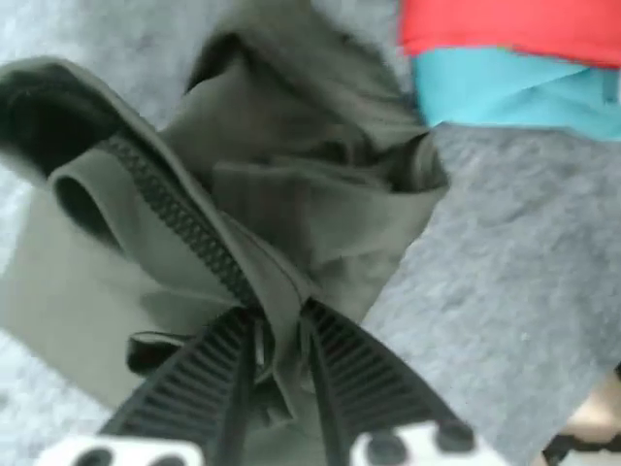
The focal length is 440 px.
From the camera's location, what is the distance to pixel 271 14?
15.5 cm

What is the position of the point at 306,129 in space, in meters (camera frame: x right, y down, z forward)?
(-0.001, -0.040, 0.166)

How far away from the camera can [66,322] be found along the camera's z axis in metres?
0.170

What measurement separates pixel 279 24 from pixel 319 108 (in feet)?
0.104

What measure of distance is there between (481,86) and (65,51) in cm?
16.8

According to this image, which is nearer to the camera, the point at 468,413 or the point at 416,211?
the point at 416,211

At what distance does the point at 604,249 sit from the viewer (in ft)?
0.631

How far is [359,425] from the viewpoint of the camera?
8.3 centimetres

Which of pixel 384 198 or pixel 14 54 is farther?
pixel 14 54

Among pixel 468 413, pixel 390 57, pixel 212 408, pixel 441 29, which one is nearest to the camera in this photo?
pixel 212 408

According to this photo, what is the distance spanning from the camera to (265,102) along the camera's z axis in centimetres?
16.3

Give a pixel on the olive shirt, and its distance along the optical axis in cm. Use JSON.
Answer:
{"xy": [290, 175], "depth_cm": 15.4}

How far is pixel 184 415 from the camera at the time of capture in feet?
0.269

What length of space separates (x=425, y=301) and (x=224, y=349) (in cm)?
12.2

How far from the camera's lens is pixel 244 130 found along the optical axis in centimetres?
16.1

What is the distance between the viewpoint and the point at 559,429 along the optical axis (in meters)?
0.209

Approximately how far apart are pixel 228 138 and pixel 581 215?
0.152m

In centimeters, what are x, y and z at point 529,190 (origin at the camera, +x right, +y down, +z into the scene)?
(9.4, -1.9, 18.9)
